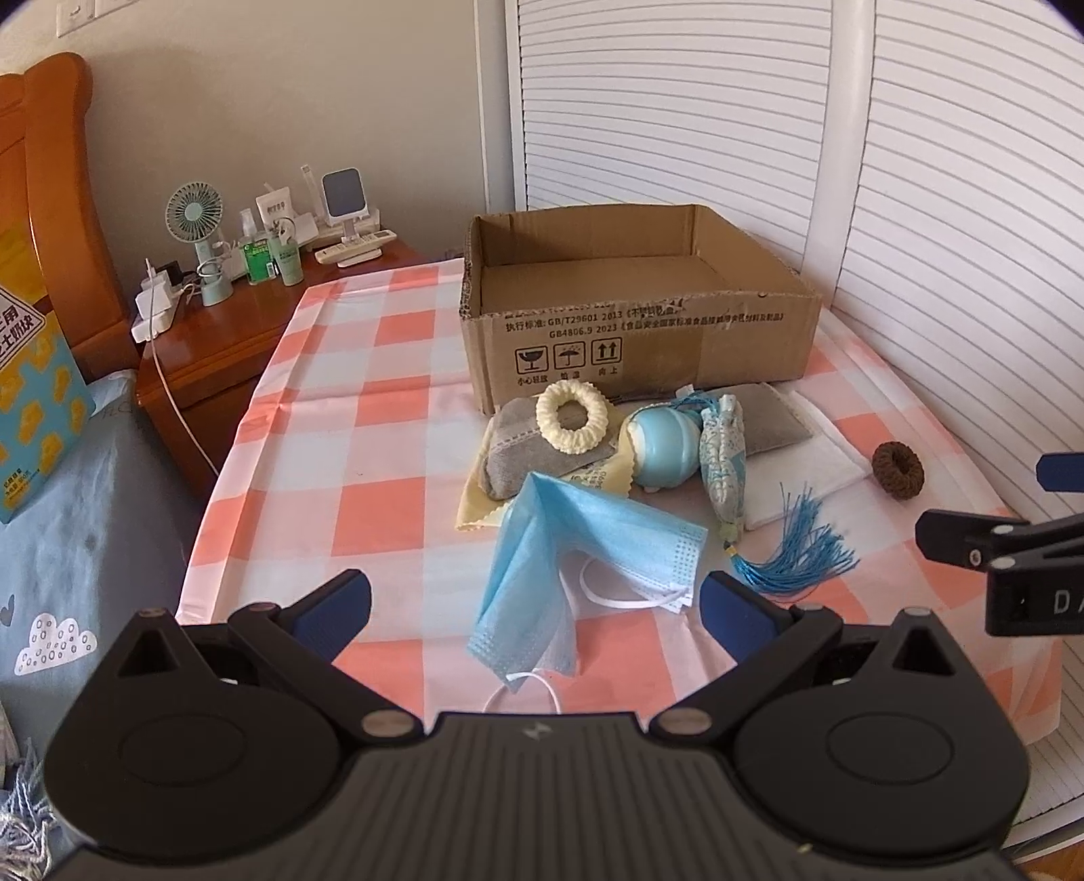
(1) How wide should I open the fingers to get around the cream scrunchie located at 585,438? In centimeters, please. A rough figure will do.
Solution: 4 centimeters
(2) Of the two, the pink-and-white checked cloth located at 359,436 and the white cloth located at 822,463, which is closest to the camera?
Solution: the white cloth
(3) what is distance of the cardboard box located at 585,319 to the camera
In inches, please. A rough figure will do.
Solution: 12 inches
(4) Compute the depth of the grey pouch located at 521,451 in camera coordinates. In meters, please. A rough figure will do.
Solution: 0.29 meters
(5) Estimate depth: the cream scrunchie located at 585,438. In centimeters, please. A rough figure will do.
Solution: 28 centimeters
